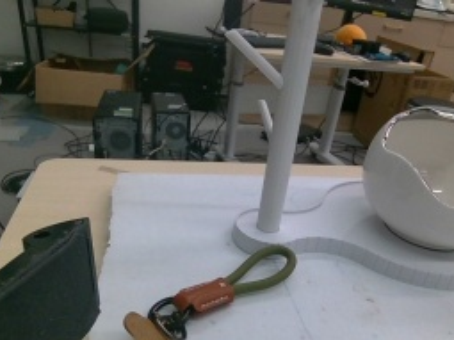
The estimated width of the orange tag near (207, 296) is 0.8 in.
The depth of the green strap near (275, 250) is 12.1 in.
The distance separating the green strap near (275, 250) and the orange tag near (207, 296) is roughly 3.0 in.
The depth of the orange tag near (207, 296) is 10.0 in.
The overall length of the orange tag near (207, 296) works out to 1.6 in.
